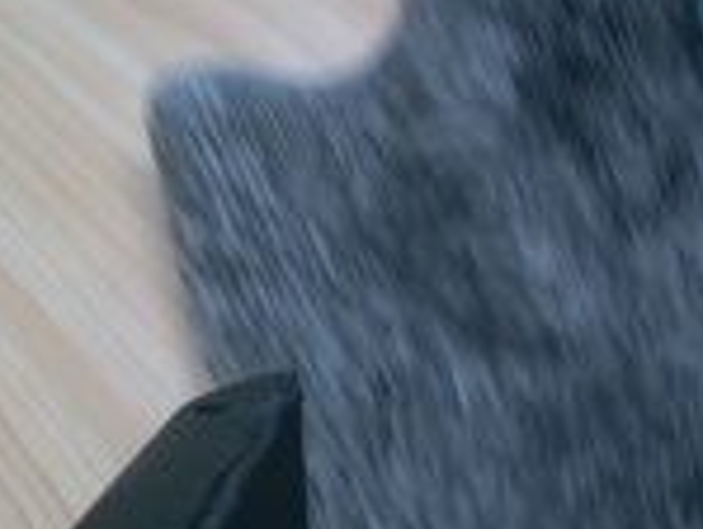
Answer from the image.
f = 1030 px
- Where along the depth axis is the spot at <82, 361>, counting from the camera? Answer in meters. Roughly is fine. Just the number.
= 0.20
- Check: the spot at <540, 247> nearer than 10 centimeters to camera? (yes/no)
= no
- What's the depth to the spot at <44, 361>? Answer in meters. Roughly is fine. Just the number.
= 0.20
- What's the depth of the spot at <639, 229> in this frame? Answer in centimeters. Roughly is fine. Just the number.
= 20
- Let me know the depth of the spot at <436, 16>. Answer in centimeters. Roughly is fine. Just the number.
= 23
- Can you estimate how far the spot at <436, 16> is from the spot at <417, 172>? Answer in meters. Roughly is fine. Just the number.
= 0.04
